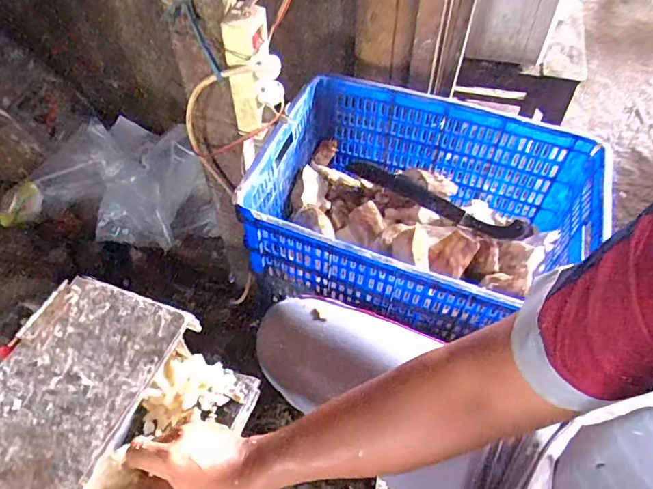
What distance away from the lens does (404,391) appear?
0.440m

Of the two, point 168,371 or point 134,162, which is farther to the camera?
point 134,162

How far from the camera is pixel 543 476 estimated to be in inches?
18.14

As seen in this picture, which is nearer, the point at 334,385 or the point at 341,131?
the point at 334,385

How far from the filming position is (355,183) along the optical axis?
3.644ft

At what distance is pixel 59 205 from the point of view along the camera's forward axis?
1.449 m

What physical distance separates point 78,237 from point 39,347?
1034 mm

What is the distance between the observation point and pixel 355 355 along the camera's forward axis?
0.623 metres

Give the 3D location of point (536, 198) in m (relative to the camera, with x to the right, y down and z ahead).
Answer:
(0.456, -0.100, 1.037)

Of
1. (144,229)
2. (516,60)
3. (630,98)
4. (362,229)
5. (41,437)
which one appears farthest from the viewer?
(630,98)

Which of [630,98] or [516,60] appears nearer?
[516,60]

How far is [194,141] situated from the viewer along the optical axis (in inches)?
30.70

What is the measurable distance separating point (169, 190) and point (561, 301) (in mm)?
1227

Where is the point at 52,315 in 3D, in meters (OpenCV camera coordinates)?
(-0.303, 0.079, 0.529)

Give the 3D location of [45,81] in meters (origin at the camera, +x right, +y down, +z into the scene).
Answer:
(-0.921, -0.535, 1.567)

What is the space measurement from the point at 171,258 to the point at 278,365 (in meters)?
0.904

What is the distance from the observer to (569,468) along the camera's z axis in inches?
13.97

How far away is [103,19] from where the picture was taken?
55.31 inches

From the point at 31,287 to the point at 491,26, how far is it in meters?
1.374

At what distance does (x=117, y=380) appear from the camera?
47.7 centimetres

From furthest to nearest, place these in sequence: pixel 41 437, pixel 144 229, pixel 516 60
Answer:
pixel 144 229 > pixel 516 60 > pixel 41 437

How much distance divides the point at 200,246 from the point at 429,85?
0.798 metres

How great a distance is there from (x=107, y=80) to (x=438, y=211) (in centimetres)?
122.8
